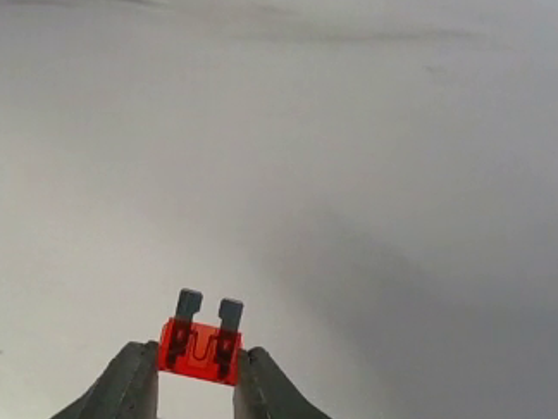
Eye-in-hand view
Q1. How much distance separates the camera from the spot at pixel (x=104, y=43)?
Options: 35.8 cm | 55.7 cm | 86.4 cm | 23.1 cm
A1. 23.1 cm

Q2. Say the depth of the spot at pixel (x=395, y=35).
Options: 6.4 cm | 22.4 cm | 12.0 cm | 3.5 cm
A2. 22.4 cm

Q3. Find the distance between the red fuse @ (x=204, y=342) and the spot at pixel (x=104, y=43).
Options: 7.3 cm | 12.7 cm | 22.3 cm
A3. 12.7 cm

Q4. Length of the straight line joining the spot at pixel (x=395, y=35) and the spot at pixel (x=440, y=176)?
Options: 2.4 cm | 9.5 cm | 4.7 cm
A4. 4.7 cm

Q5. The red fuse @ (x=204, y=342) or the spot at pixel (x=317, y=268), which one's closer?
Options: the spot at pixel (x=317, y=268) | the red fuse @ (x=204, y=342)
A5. the red fuse @ (x=204, y=342)

